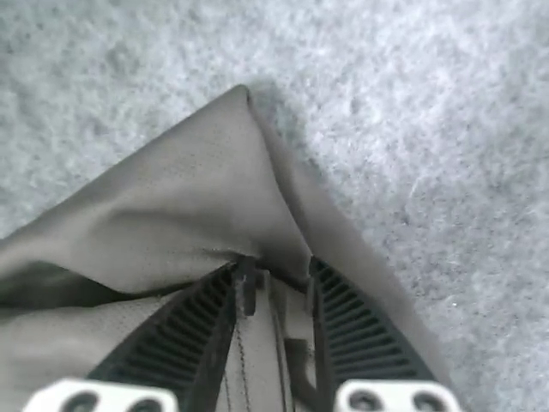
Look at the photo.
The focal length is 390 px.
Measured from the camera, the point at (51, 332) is 13.5 cm away.
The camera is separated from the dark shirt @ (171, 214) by 12.9 cm.
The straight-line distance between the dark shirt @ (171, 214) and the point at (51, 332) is 6.0 cm.
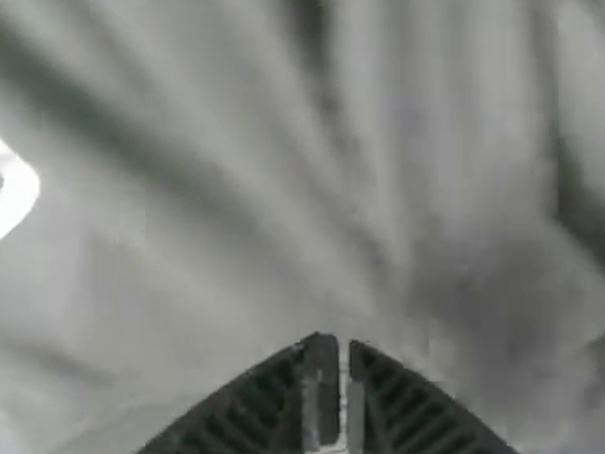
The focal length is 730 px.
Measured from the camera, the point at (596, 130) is 13.7 cm away.
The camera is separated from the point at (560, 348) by 15.3 cm.
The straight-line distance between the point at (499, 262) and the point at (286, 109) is 5.3 cm.
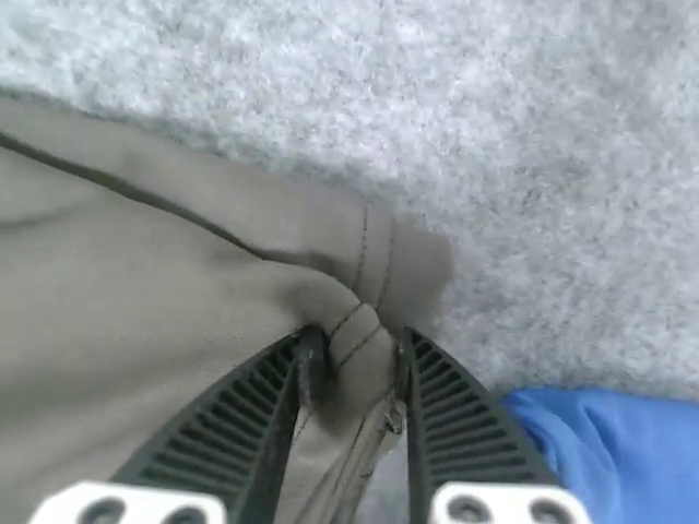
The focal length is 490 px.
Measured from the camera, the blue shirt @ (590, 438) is 14.6 cm away.
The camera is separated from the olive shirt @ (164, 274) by 13.3 cm.
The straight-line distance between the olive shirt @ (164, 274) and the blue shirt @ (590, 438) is 13.1 cm.
